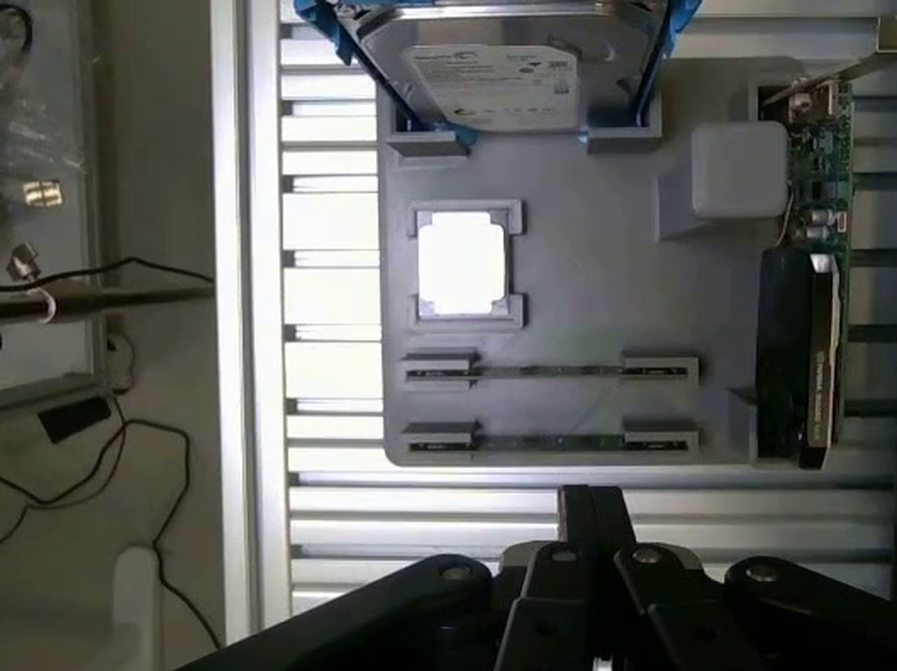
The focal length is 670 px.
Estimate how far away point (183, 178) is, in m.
1.207
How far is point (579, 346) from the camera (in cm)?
34.2
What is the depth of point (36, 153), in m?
1.094
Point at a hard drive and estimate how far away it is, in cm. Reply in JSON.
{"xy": [490, 38], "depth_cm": 21.0}
